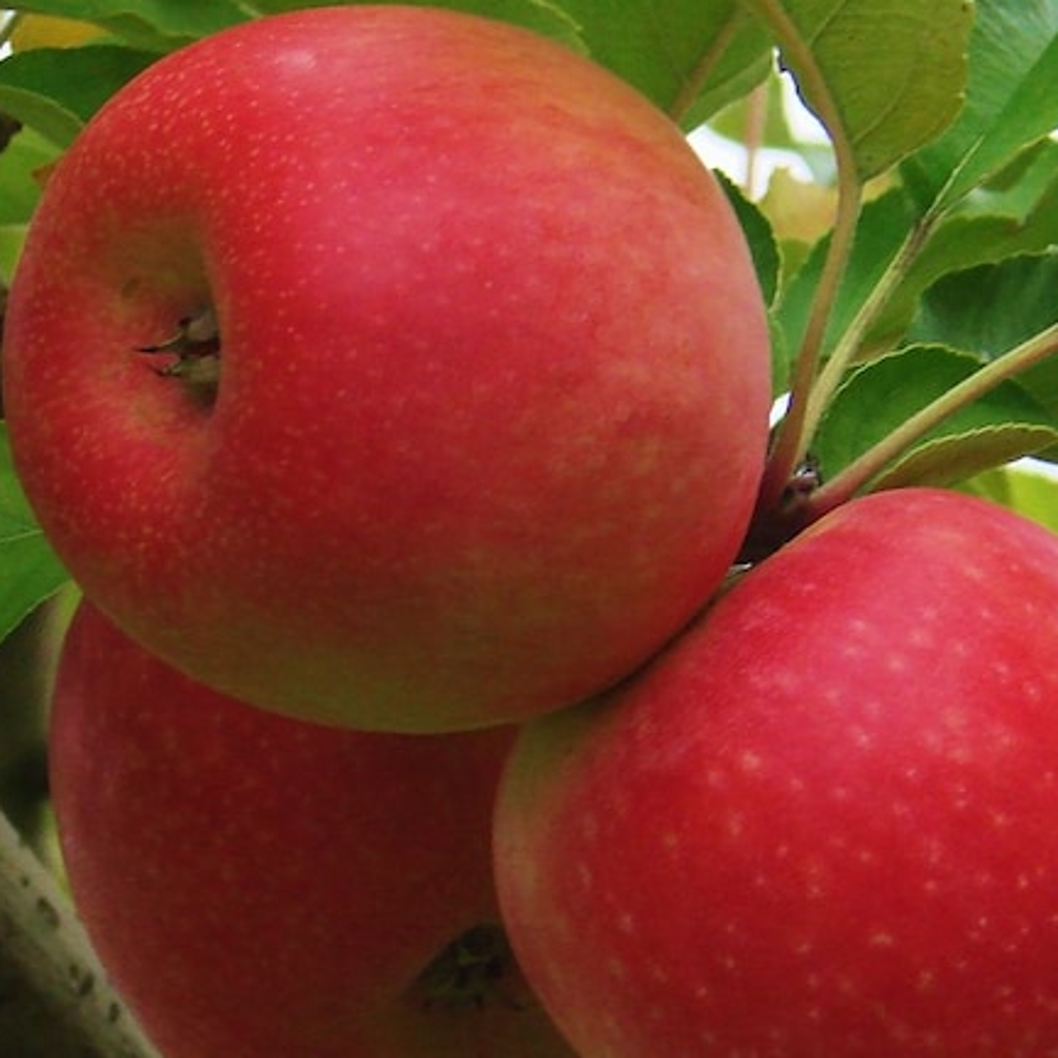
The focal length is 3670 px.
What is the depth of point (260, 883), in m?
0.397
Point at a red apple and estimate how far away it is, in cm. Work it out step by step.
Location: (392, 367)
Edges: (25, 250), (751, 492)
Span in pixels = √((751 - 25)² + (492 - 250)²) = 765 px
Real span ≈ 7.3 cm
Depth = focal length · real span / span in pixels = 3670 · 7.3 / 765 = 35.0 cm
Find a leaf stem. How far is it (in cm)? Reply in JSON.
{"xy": [939, 414], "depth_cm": 39.1}
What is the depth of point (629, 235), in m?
0.349
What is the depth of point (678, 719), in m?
0.358
